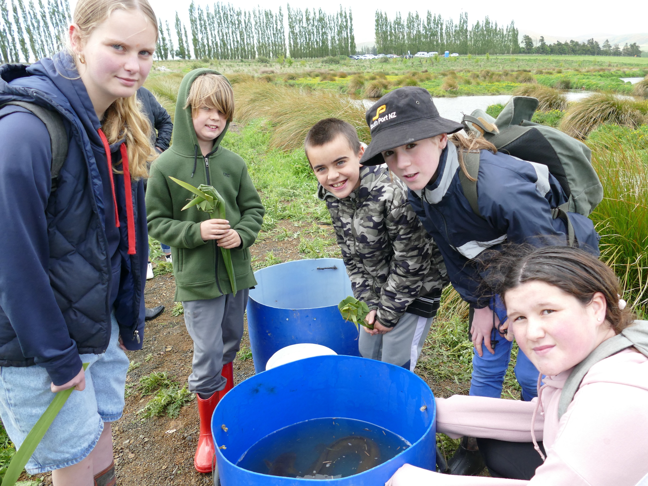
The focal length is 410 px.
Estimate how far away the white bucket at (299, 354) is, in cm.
196.8
